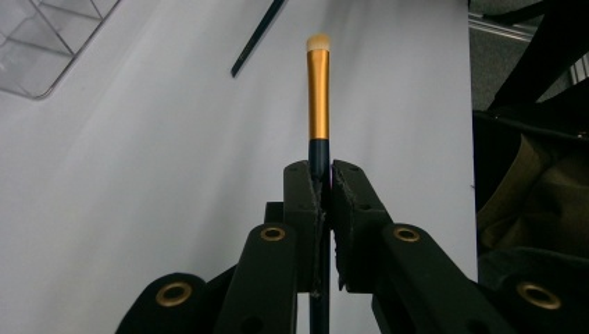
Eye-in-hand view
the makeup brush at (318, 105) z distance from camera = 3.6 inches
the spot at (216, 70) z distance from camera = 9.4 inches
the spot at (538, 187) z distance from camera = 11.8 inches
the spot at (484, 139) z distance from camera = 14.6 inches
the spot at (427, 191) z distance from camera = 8.4 inches
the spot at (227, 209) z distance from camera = 7.7 inches
